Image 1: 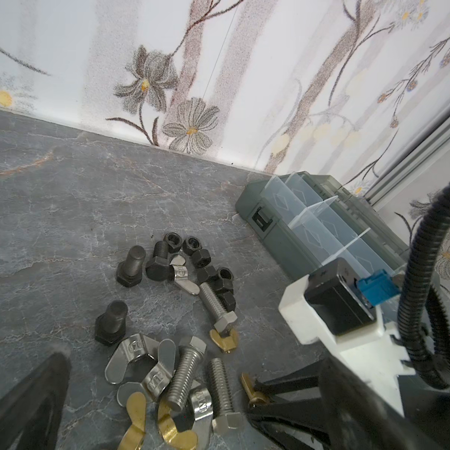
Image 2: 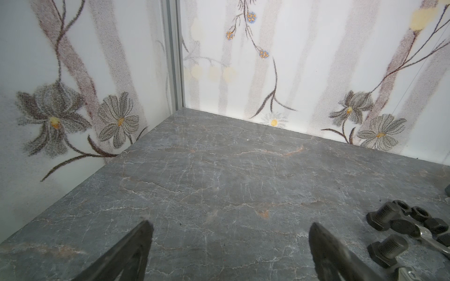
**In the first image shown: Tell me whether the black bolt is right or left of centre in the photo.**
left

